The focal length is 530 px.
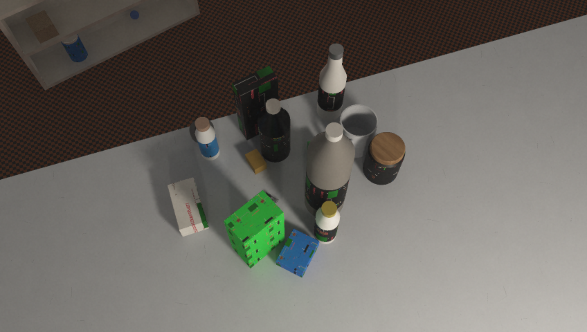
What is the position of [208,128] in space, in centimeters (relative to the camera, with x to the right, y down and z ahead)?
(-18.0, -7.9, 112.2)

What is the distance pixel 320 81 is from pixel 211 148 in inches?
11.17

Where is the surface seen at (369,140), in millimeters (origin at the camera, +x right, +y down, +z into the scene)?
(168, -56, 1172)

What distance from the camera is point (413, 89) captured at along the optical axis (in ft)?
4.315

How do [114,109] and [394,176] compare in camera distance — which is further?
[114,109]

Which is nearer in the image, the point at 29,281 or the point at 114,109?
the point at 29,281

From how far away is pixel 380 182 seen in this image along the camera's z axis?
1.179 meters

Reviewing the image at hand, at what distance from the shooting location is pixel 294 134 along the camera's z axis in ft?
4.122

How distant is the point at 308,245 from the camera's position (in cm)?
110.2

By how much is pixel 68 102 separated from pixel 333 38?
50.01 inches

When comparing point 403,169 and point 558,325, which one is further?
point 403,169

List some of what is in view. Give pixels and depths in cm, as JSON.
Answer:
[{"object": "mug", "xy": [359, 125], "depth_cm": 125.1}, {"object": "box", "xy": [255, 228], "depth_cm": 98.0}, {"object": "bottle", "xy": [328, 168], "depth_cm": 94.8}]

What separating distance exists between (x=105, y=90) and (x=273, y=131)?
5.182ft

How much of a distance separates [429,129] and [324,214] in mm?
408

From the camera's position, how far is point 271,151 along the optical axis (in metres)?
1.174

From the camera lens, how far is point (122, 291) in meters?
1.088

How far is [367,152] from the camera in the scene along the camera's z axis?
113.0cm

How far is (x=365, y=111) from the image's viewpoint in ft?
3.903
